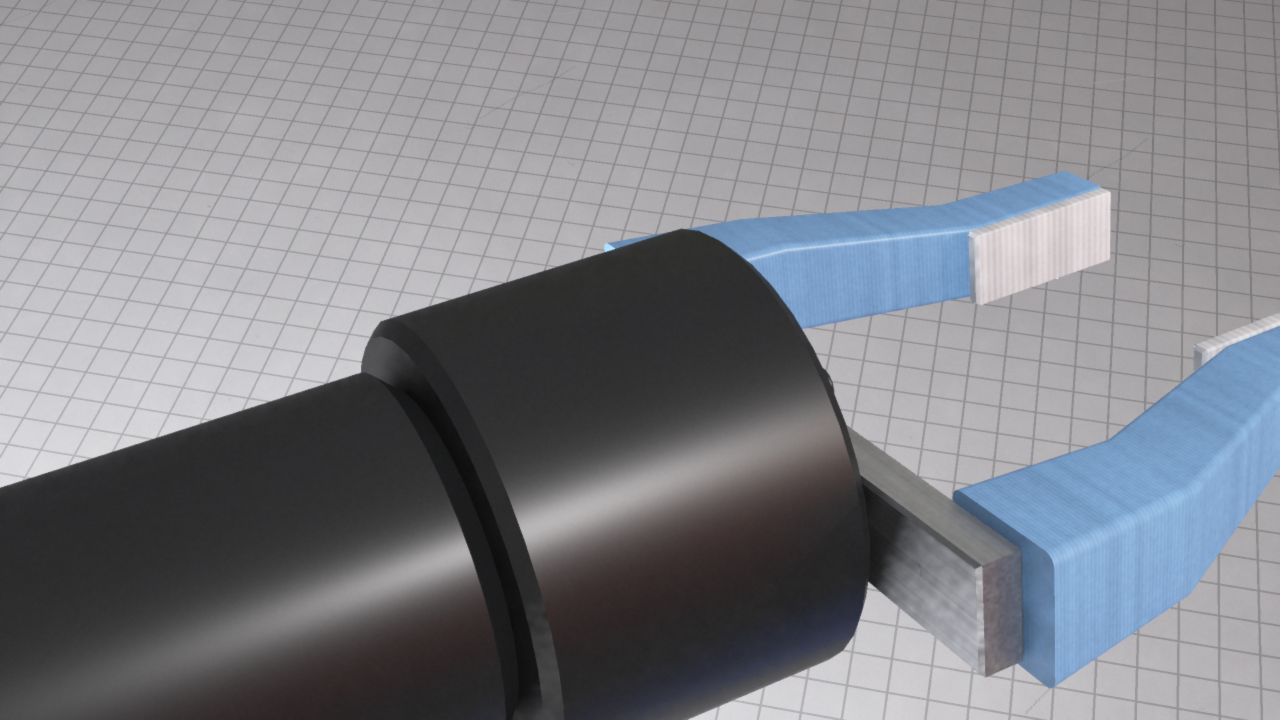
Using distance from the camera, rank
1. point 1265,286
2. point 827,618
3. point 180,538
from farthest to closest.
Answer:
point 1265,286 > point 827,618 > point 180,538

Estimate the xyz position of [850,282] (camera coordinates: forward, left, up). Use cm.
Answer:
(26.7, -3.2, 1.2)

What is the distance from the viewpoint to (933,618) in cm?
19.7

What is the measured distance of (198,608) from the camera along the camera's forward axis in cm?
17.9

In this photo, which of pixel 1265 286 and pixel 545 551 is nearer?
pixel 545 551

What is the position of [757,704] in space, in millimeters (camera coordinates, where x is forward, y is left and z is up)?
(642, -43, -125)

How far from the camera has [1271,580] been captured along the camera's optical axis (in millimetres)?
677

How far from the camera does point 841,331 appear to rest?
2.521 ft

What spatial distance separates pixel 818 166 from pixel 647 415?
662 millimetres

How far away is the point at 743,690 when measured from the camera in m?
0.211

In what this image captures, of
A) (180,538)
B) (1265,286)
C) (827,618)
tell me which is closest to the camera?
(180,538)

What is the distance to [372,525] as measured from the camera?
18.7 cm

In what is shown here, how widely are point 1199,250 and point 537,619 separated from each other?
0.672 metres

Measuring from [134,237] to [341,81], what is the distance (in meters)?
0.140

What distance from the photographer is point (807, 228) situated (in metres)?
0.269

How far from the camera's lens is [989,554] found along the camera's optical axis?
0.187 meters

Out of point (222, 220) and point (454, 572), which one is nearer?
point (454, 572)

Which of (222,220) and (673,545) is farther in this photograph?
(222,220)

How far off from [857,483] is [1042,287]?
606 mm

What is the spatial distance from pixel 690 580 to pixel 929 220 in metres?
0.096

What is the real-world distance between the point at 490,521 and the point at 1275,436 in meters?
0.096

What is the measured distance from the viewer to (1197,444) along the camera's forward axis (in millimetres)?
202

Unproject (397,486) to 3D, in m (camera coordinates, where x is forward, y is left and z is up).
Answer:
(0.189, 0.026, -0.014)
